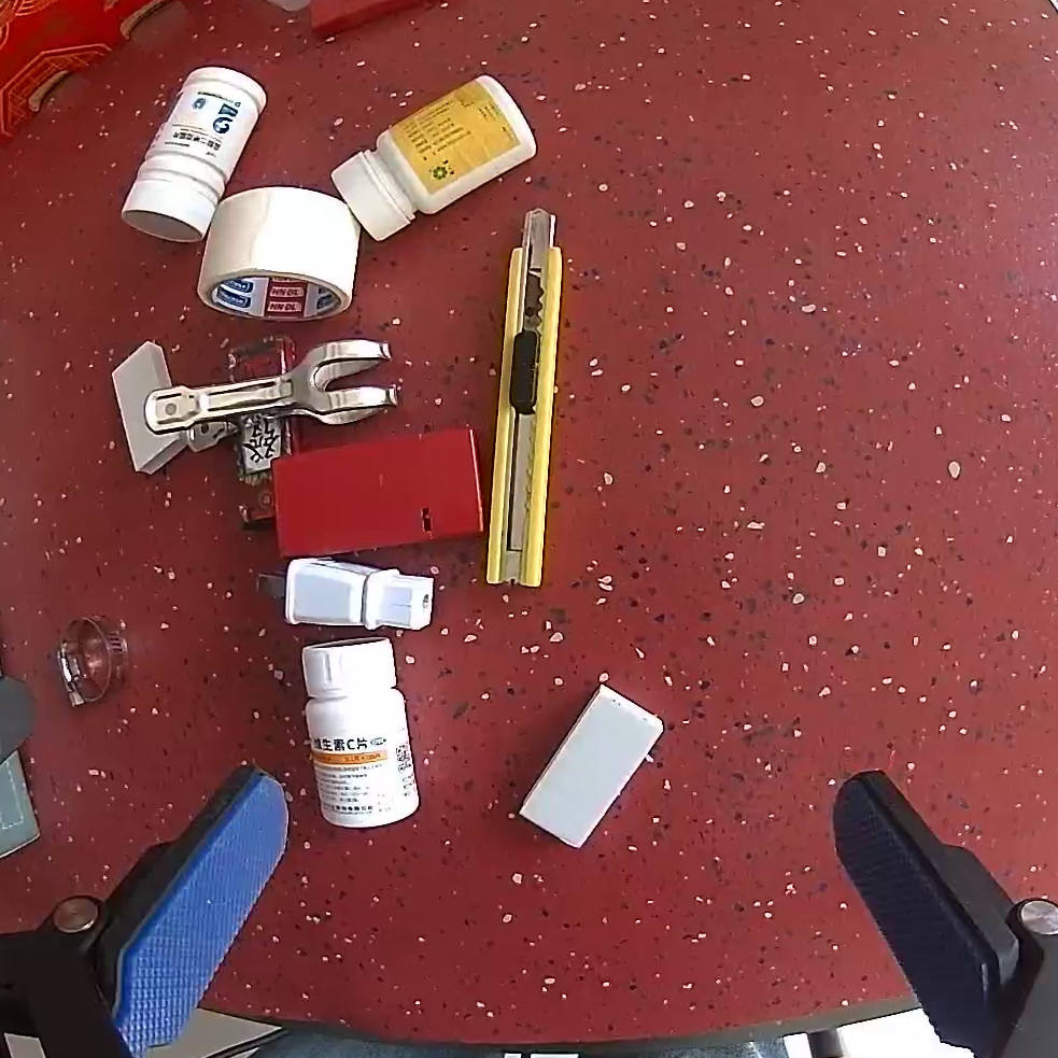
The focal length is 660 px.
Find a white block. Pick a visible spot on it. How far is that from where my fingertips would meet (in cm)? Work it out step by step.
Where the fingertips would meet: at (563, 765), depth: about 12.9 cm
White block: at (591, 763), depth: about 20.2 cm
Ahead = object depth - fingertip depth = 20.2 - 12.9 = 7.3 cm
Right of the fingertips: about 0.9 cm
Down from the fingertips: about 2.0 cm
Straight-line distance = sqrt(ahead^2 + right^2 + down^2) = sqrt(7.3^2 + 0.9^2 + 2.0^2) = 7.6 cm
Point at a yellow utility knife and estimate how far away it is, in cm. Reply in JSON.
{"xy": [524, 408], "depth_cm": 20.0}
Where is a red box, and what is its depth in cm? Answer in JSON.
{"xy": [379, 490], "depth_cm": 20.1}
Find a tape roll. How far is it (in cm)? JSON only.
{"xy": [280, 253], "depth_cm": 16.7}
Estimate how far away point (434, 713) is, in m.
0.22
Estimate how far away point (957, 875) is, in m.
0.07
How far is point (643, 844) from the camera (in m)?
0.21
